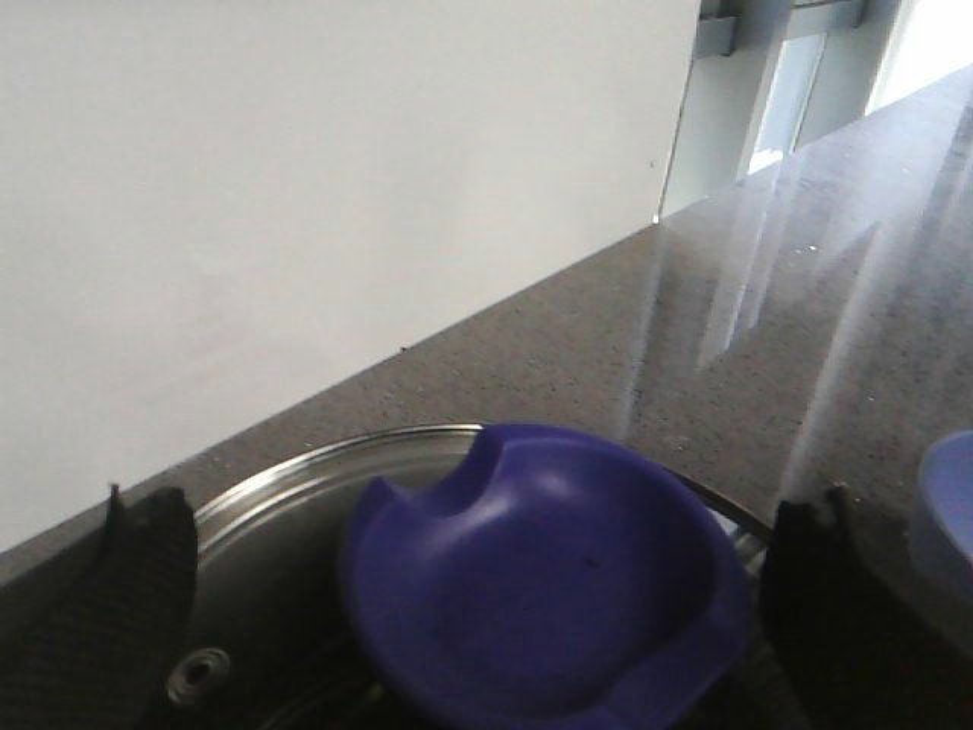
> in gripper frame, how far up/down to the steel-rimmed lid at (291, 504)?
down by 3.4 centimetres
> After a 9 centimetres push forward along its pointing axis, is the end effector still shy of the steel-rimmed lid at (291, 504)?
no
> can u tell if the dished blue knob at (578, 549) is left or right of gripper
right
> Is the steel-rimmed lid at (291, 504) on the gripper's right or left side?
left
